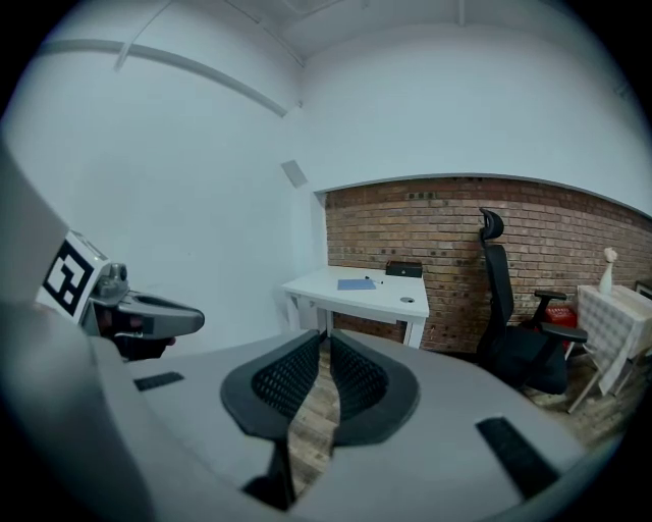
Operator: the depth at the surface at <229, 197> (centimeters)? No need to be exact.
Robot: That's 79 cm.
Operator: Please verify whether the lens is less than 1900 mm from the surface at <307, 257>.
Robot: Yes.
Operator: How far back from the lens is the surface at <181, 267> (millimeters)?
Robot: About 591 mm.
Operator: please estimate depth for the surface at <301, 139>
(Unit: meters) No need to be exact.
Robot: It's roughly 1.16 m from the lens.
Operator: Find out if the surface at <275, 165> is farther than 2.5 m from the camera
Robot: No.
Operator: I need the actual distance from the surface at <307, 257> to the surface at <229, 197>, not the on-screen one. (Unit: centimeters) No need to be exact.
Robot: Around 74 cm, point to point.
